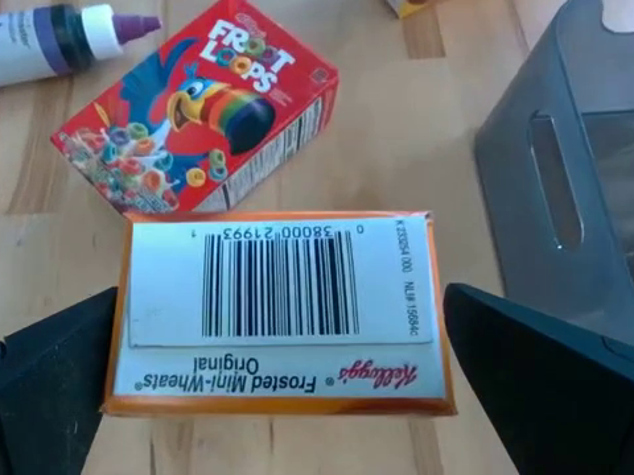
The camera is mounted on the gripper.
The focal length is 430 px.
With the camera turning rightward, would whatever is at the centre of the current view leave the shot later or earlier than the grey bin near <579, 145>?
Earlier.
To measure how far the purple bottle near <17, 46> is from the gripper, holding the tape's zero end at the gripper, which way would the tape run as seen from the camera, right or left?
Left.
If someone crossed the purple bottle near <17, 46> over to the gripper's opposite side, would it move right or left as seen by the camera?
Right.
